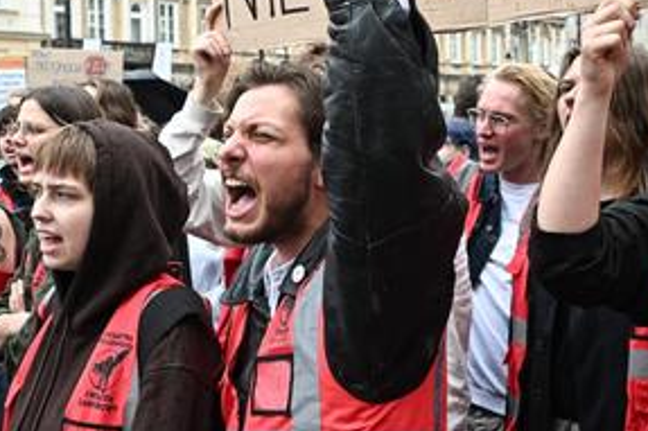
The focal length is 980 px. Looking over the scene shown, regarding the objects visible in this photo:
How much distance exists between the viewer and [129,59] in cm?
4048

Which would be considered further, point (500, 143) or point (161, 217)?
point (500, 143)

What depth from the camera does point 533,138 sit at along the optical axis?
3.66 metres

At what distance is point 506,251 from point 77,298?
179cm

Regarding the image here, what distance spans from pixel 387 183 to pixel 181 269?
988mm

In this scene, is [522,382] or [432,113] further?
[522,382]

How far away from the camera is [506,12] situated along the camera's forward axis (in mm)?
2417

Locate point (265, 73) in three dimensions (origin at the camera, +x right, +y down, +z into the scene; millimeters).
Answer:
(-134, -325, 2223)

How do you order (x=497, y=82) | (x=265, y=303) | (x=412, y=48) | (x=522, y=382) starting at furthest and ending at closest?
(x=497, y=82) → (x=522, y=382) → (x=265, y=303) → (x=412, y=48)

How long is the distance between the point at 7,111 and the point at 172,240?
3.49 m

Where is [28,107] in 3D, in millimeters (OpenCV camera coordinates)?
(-1159, -421, 3742)

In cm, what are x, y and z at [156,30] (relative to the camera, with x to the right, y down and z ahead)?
(-763, -844, 4380)

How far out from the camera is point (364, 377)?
6.01 feet

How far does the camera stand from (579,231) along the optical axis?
82.7 inches

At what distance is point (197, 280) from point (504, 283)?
1.20 meters

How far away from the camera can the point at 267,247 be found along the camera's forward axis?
7.60ft

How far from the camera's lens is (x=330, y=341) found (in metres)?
1.85

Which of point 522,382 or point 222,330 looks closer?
point 222,330

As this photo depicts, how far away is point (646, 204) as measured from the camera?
89.0 inches

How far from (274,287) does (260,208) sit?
0.17 metres

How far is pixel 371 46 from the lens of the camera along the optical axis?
5.35 ft

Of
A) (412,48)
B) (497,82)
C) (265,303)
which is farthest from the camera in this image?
(497,82)

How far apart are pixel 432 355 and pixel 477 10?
0.99m
